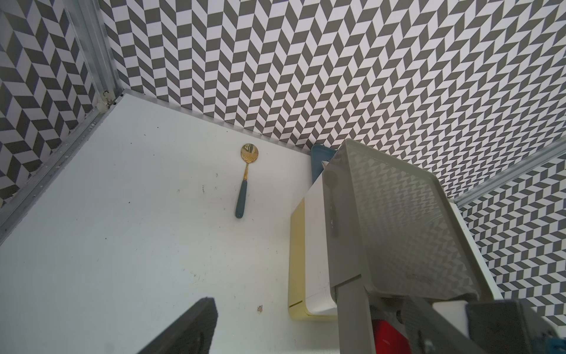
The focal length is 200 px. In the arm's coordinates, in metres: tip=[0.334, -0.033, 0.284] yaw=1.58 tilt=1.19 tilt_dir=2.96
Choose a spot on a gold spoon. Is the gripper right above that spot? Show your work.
Gold spoon: at (250, 152)
Where the gripper would land: (223, 339)
Offset right in the picture ≈ -0.017 m, after correcting for the viewing angle (in raw pixels, the point is right of the landing spot)
Offset up in the picture ≈ 0.339 m
Picture right, in the arm's axes = (cos(yaw), sin(yaw)) = (cos(1.58), sin(1.58)) = (-0.009, 1.000)
Picture up, in the arm's axes = (-sin(yaw), cos(yaw)) = (-1.000, -0.009)
Move = offset right × picture right + offset up × picture up = -0.017 × (-0.009, 1.000) + 0.339 × (-1.000, -0.009) = (-0.339, -0.020) m
Goal = tip + move = (0.334, -0.033) + (-0.339, -0.020) = (-0.005, -0.053) m
Distance to move = √((-0.339)² + (-0.020)²) = 0.340 m
Lined up (within 0.02 m)? 0.340 ≥ 0.02, so no
